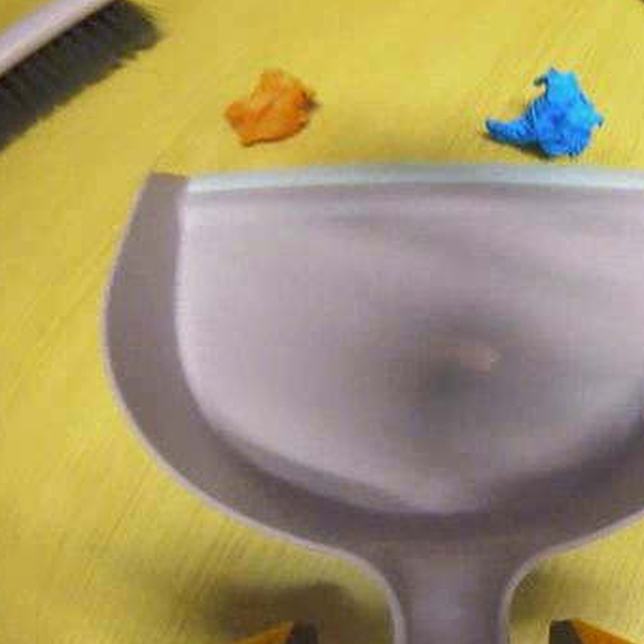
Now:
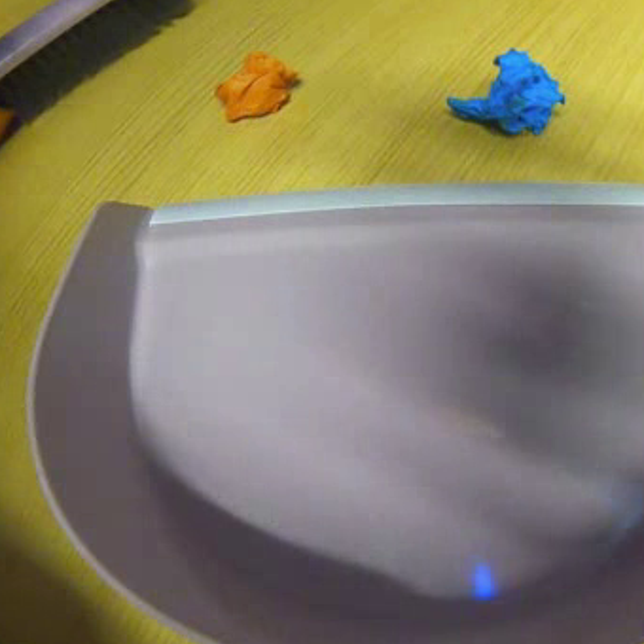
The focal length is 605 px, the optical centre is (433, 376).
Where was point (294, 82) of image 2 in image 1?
[312, 103]
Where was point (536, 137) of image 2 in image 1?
[574, 160]
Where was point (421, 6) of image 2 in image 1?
[426, 27]
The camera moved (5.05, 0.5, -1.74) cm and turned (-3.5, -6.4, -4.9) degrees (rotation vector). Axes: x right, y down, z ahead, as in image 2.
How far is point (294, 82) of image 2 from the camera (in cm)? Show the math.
Same point in image 1: (312, 103)
Lens distortion: too large to triangulate
Estimated depth ≈ 25.9 cm
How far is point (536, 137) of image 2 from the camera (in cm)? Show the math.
Same point in image 1: (574, 160)
Lens distortion: too large to triangulate
Estimated depth ≈ 24.0 cm
